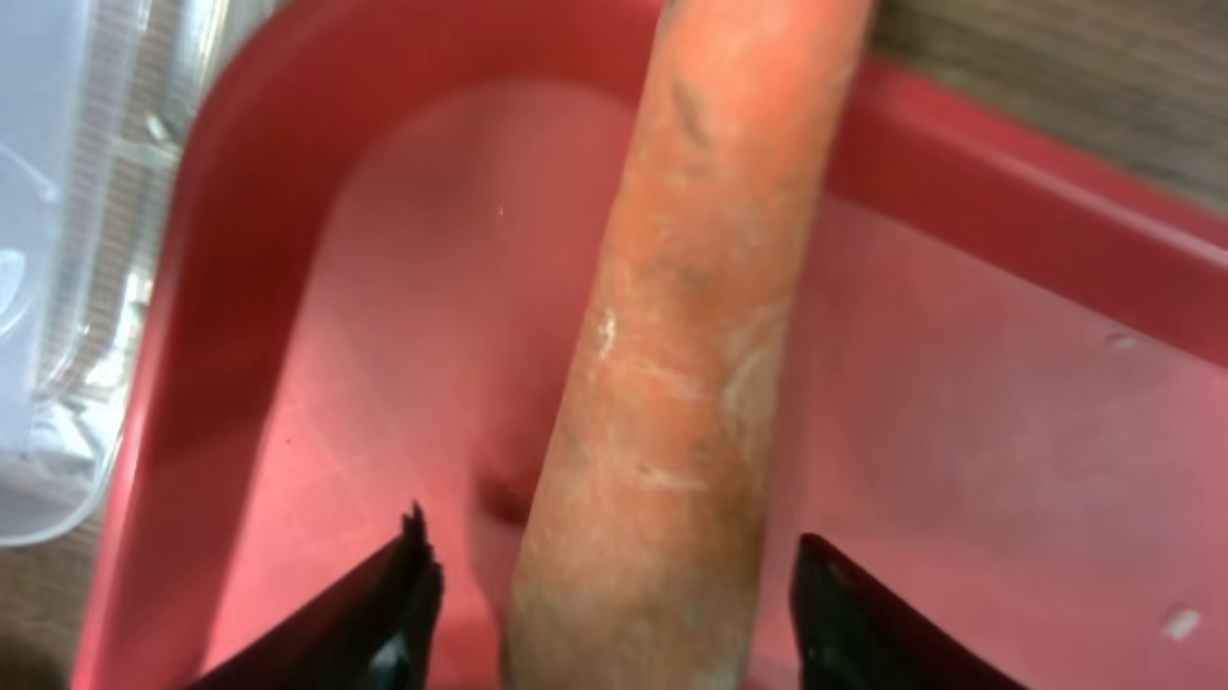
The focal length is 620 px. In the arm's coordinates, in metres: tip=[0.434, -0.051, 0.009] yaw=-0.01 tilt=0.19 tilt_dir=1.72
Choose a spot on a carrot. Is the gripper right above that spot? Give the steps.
Carrot: pixel (641, 552)
Spot straight below the gripper: (609, 566)
Offset right in the picture ≈ 0.004 m
Offset up in the picture ≈ 0.013 m
Picture right, in the arm's axes = (cos(yaw), sin(yaw)) = (cos(-0.01), sin(-0.01)) = (1.000, -0.010)
Picture up, in the arm's axes = (-sin(yaw), cos(yaw)) = (0.010, 1.000)
Move = offset right × picture right + offset up × picture up = 0.004 × (1.000, -0.010) + 0.013 × (0.010, 1.000) = (0.004, 0.013) m
Goal = tip + move = (0.434, -0.051) + (0.004, 0.013) = (0.438, -0.038) m
Distance to move = √(0.004² + 0.013²) = 0.014 m
Lined up (within 0.02 m)? 0.014 < 0.02, so yes
